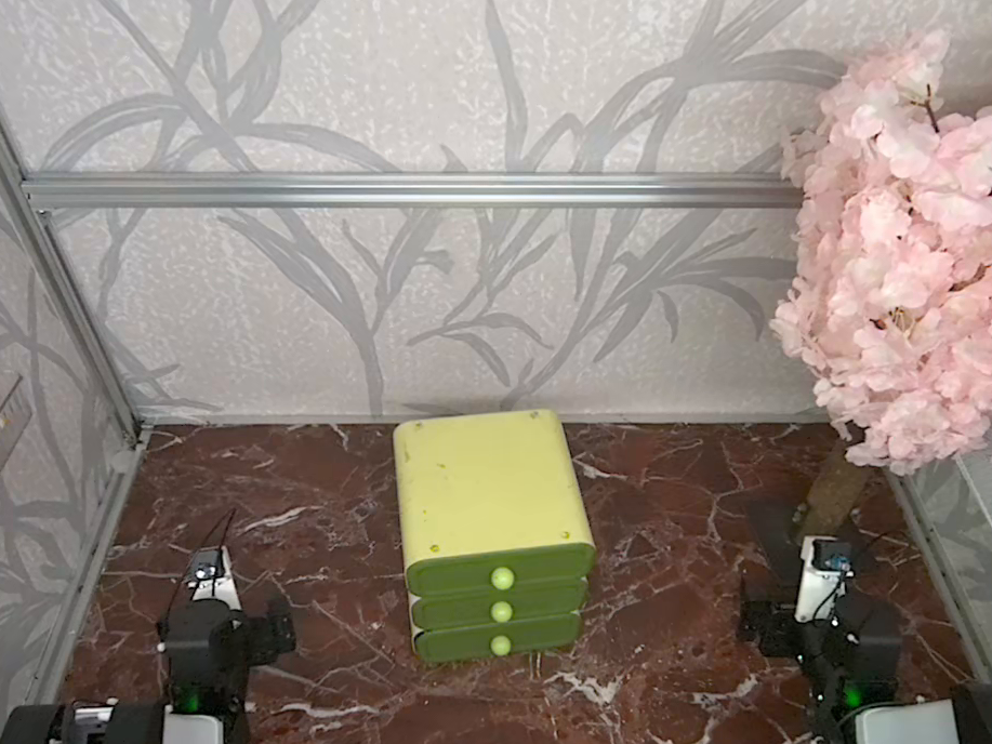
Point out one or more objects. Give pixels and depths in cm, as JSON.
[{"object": "pink cherry blossom tree", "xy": [987, 265], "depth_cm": 68.1}]
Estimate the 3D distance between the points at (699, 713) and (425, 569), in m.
0.384
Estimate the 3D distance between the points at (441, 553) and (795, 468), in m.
0.645
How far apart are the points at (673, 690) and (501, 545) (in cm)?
31.2
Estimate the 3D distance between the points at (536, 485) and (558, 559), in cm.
8.8
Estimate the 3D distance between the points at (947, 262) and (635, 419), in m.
0.625
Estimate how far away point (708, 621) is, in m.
1.017
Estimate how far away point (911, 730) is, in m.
0.627
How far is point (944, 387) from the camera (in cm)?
71.7
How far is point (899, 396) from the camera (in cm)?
69.6
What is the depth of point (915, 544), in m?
1.110
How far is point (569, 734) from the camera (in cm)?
91.9
